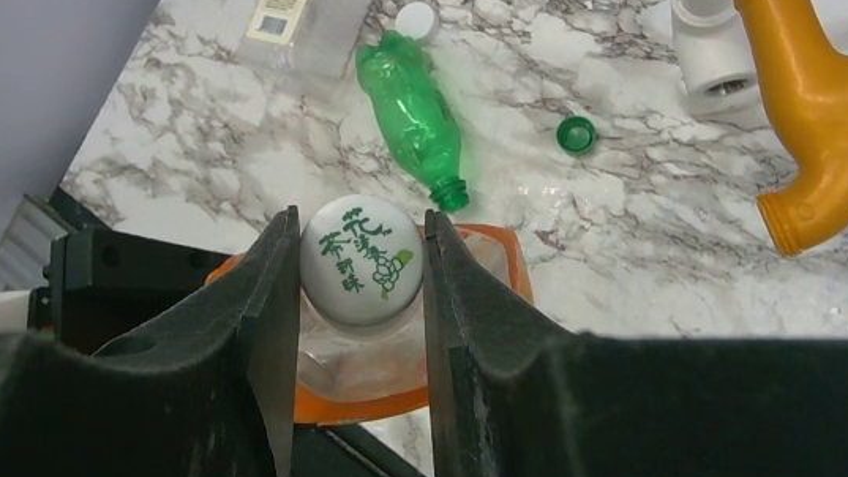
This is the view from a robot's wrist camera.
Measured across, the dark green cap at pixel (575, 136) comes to 31 mm.
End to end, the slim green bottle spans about 156 mm.
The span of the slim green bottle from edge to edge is 58 mm.
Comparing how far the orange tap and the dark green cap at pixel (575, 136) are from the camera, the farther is the dark green cap.
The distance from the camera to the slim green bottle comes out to 497 mm.
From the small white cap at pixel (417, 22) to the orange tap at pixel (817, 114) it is 420 mm.
